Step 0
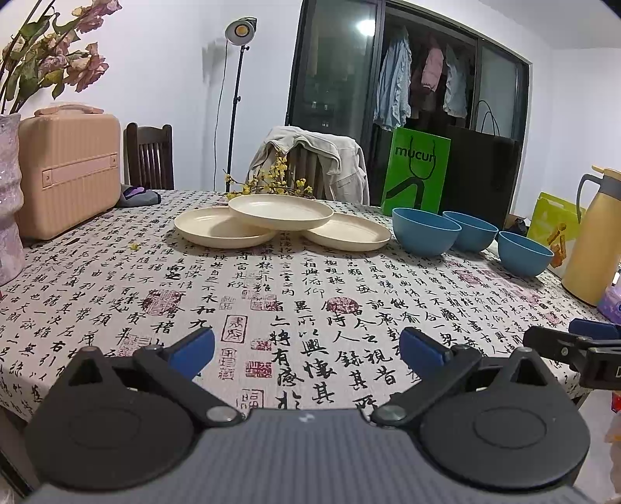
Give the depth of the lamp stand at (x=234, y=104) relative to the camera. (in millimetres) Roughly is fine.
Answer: 1718 millimeters.
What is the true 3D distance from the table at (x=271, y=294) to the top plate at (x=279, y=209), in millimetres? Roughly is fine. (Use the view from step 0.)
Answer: 288 millimeters.
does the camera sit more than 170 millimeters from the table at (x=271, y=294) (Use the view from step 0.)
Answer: Yes.
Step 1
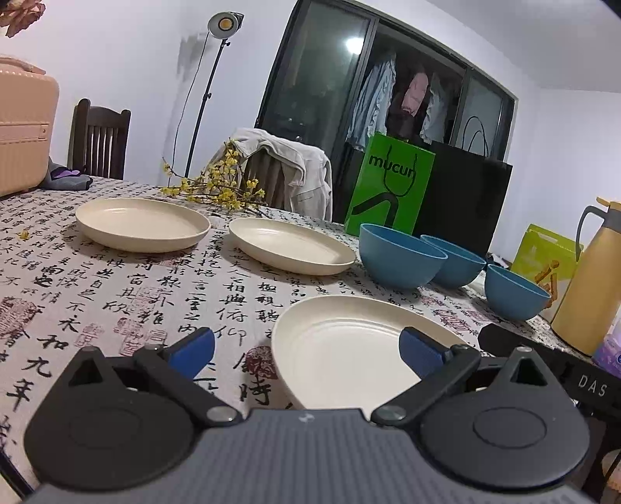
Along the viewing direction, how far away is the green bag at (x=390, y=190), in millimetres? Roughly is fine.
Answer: 709 millimeters.
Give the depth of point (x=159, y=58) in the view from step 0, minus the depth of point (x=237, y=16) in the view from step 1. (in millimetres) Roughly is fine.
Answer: -397 millimeters.
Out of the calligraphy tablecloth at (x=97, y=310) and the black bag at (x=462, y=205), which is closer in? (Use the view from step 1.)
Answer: The calligraphy tablecloth.
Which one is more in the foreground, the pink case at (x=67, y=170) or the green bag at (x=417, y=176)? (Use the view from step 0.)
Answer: The pink case.
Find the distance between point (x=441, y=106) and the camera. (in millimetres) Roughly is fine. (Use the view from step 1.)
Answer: 2744 millimeters.
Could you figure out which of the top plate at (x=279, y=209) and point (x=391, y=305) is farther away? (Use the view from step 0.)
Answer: The top plate at (x=279, y=209).
